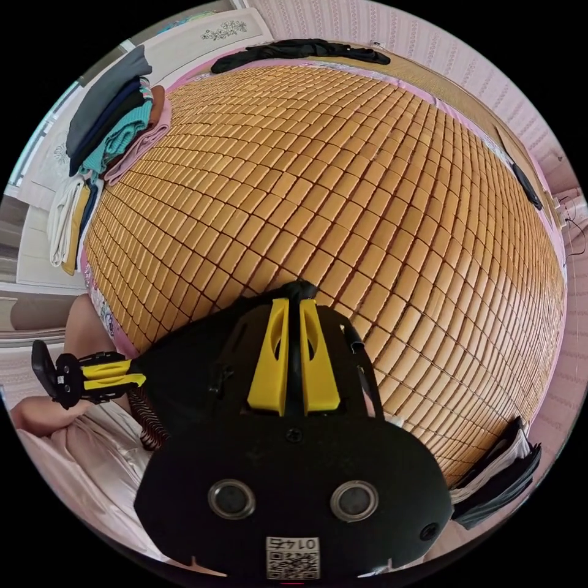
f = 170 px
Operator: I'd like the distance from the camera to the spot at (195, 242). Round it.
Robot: 22 cm
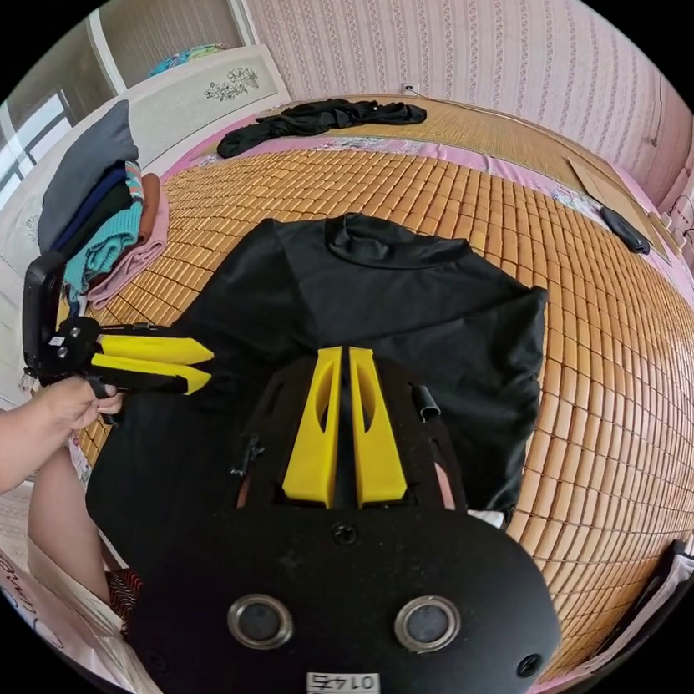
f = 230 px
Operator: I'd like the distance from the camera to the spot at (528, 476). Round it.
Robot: 17 cm
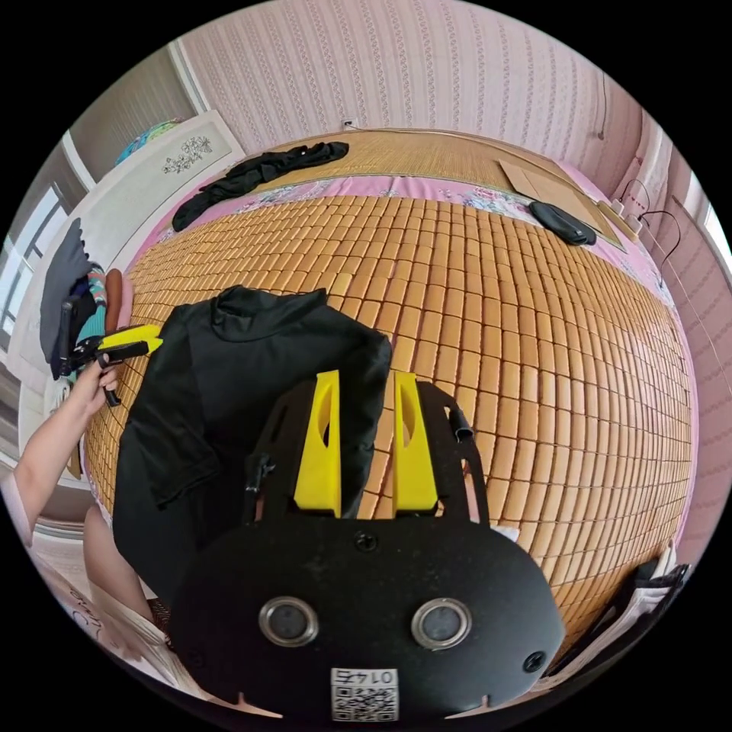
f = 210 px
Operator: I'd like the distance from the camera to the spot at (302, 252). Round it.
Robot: 33 cm
